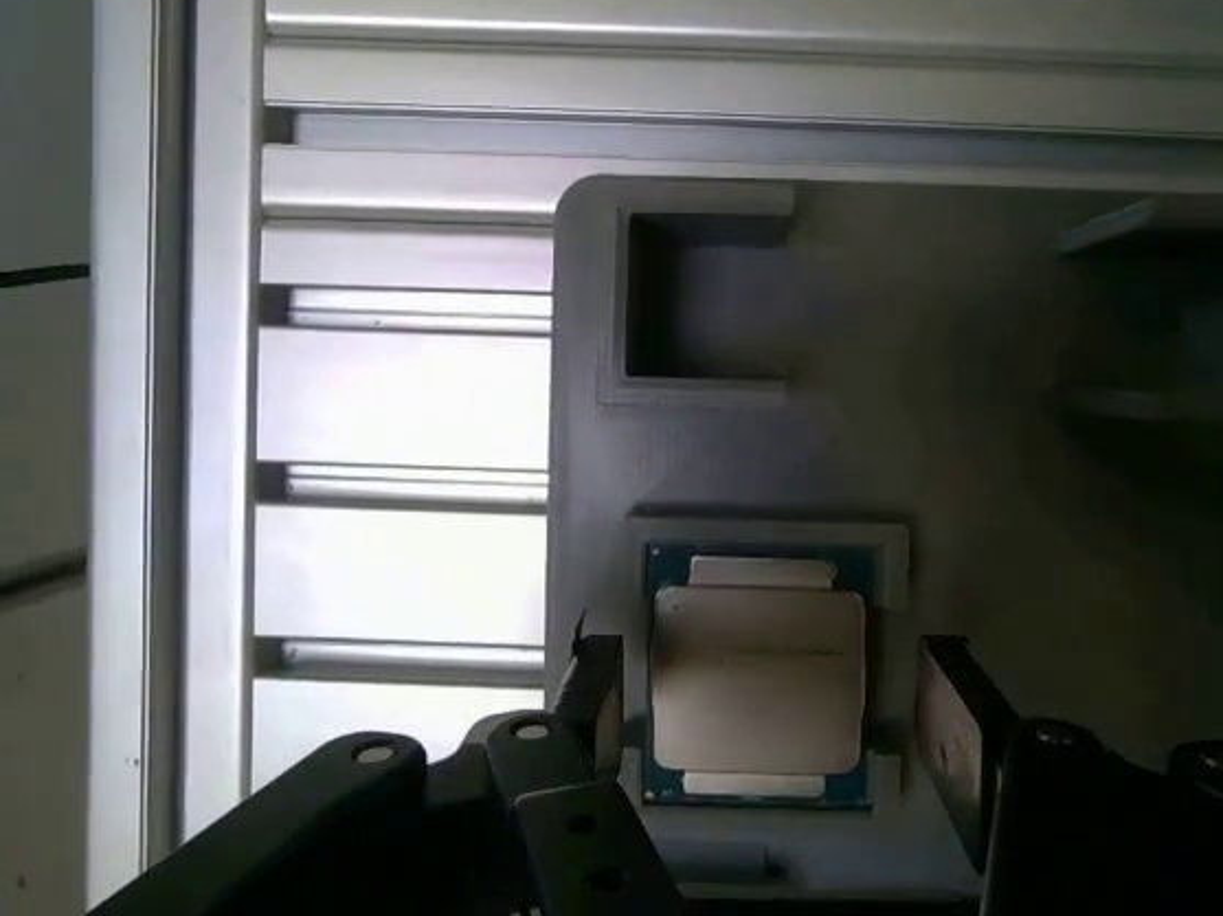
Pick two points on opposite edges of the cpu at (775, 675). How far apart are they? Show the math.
Actual size ~ 4.4 cm
Endpoints: (646, 673), (867, 677)
Apparent size = sqrt((867 - 646)**2 + (677 - 673)**2) = 221 px
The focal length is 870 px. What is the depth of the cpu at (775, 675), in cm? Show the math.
Distance from the camera = focal length * actual size / apparent size = 870 * 4.4 / 221 = 17.3 cm
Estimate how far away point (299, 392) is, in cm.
19.2
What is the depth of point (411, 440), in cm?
19.3
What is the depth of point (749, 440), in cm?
18.5
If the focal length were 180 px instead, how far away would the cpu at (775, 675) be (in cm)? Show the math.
Distance from the camera = focal length * actual size / apparent size = 180 * 4.4 / 221 = 3.6 cm
